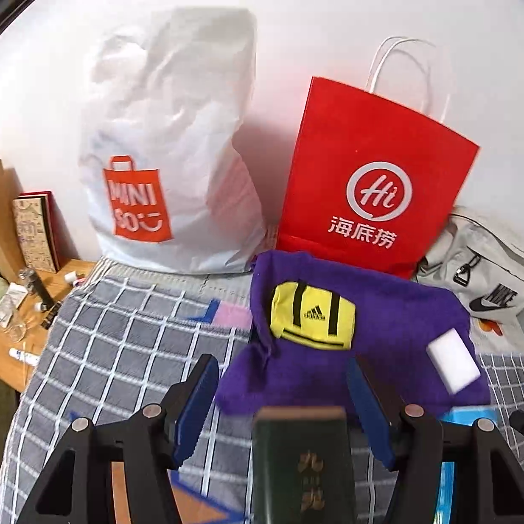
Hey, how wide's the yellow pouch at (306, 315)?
The real width of the yellow pouch at (306, 315) is roughly 10.6 cm.
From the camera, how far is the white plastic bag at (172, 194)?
The distance between the camera and the white plastic bag at (172, 194) comes out to 21.9 cm.
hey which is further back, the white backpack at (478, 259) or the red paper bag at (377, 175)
Comparing the white backpack at (478, 259) with the red paper bag at (377, 175), the object at greater depth is the white backpack.
